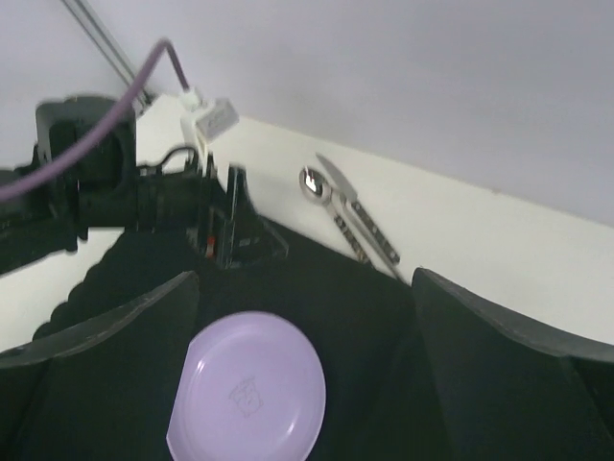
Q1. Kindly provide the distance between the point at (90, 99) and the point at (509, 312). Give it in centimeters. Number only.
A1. 33.7

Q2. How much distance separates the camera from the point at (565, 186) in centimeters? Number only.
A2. 45.4

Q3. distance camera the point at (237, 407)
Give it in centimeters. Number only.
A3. 45.1

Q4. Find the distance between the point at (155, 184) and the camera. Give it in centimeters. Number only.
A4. 35.9

